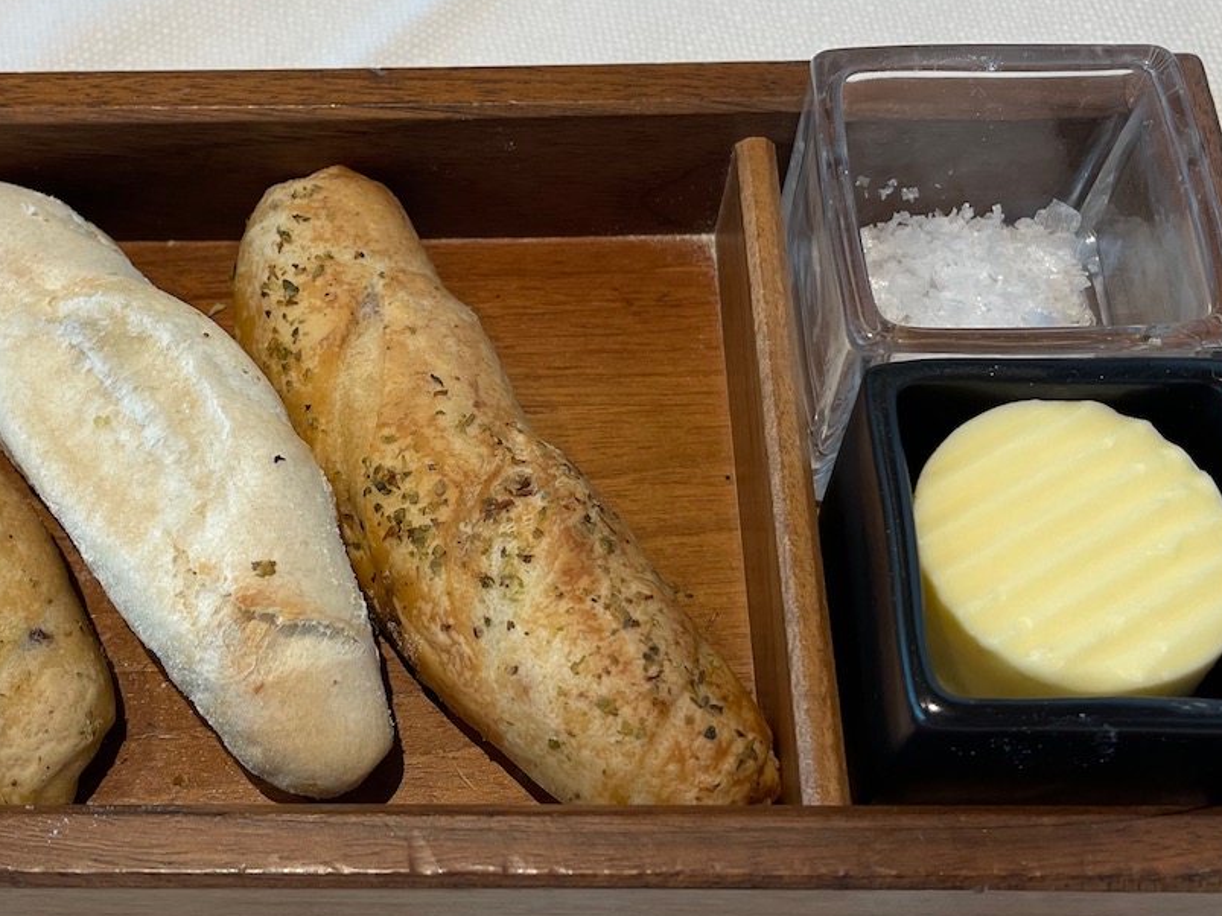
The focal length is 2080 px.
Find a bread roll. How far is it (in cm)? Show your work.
Position in the image: (480, 521)
Edges: (256, 206), (685, 799)
Apparent size = sqrt((685 - 256)^2 + (799 - 206)^2) = 732 px
Real size: about 11.6 cm
Distance = focal length * real size / apparent size = 2080 * 11.6 / 732 = 33.0 cm
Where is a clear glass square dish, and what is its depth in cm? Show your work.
Position in the image: (1014, 171)
Edges: (786, 216), (1219, 189)
Apparent size = sqrt((1219 - 786)^2 + (216 - 189)^2) = 434 px
Real size: about 7.5 cm
Distance = focal length * real size / apparent size = 2080 * 7.5 / 434 = 35.9 cm
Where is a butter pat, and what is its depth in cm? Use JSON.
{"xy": [1073, 557], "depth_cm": 30.5}
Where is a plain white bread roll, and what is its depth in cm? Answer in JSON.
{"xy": [154, 466], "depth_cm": 32.9}
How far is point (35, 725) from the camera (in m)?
0.318
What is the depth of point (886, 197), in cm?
37.3
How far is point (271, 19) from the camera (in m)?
0.461
